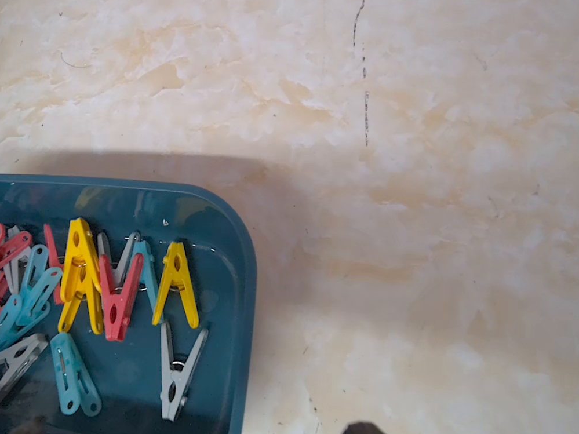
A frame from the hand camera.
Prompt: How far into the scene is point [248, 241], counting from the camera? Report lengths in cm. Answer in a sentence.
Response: The depth of point [248, 241] is 21.0 cm.

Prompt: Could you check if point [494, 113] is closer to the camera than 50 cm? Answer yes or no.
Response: yes

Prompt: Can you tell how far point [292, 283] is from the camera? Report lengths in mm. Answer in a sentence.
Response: Point [292, 283] is at a depth of 269 mm.

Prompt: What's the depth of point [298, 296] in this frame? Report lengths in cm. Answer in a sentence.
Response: The distance from the camera to point [298, 296] is 26.7 cm.

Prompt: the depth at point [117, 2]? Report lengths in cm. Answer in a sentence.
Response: The range from the camera to point [117, 2] is 35.7 cm.

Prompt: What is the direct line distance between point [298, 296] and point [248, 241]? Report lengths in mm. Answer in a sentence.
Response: The 3D distance between point [298, 296] and point [248, 241] comes to 73 mm.

